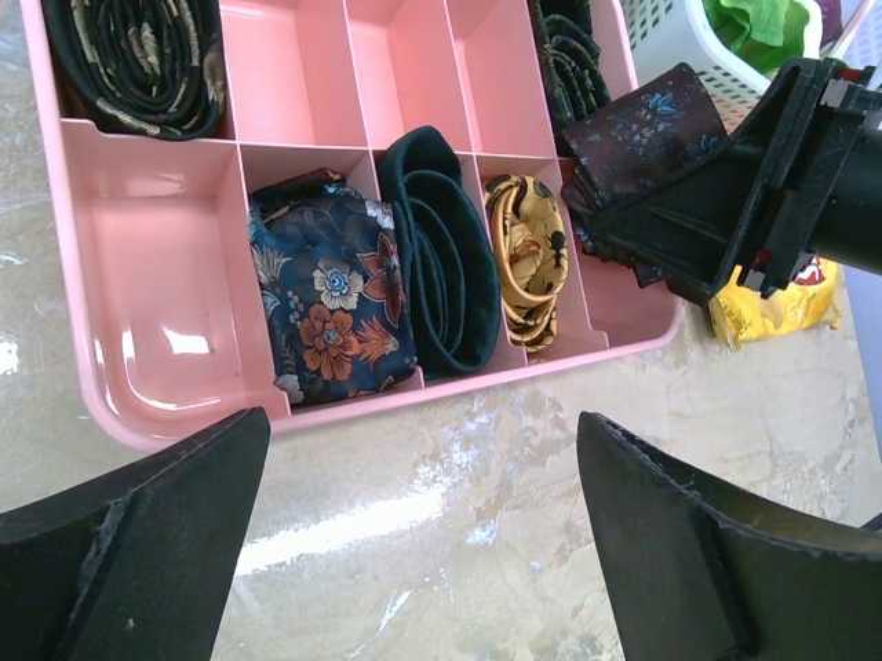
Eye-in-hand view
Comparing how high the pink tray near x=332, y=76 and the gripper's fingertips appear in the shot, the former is higher.
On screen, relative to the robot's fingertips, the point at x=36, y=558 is lower.
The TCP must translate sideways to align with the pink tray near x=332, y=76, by 50 millimeters left.
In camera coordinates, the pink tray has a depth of 273 millimeters.
